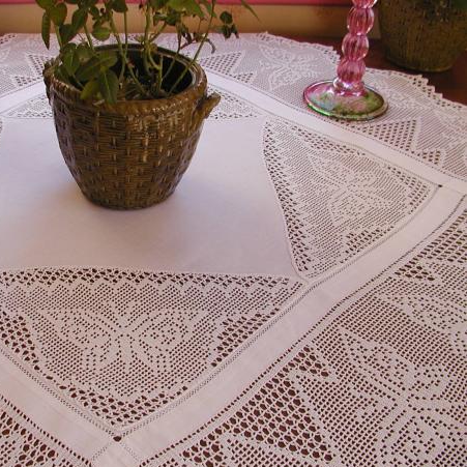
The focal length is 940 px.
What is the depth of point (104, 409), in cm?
87.3
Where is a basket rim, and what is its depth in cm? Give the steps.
Location: (137, 104)
Edges: (48, 87), (205, 87)
Size in pixels = 205 − 48 = 157 px
Real size ≈ 16.6 cm
Depth = focal length × real size / size in pixels = 940 × 16.6 / 157 = 99.4 cm
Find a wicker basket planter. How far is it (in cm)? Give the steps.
Location: (129, 140)
Edges: (63, 152), (200, 127)
Size in pixels = √((200 − 63)² + (152 − 127)²) = 139 px
Real size ≈ 15.0 cm
Depth = focal length × real size / size in pixels = 940 × 15.0 / 139 = 101.4 cm
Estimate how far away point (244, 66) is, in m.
1.421
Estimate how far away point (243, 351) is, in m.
0.924
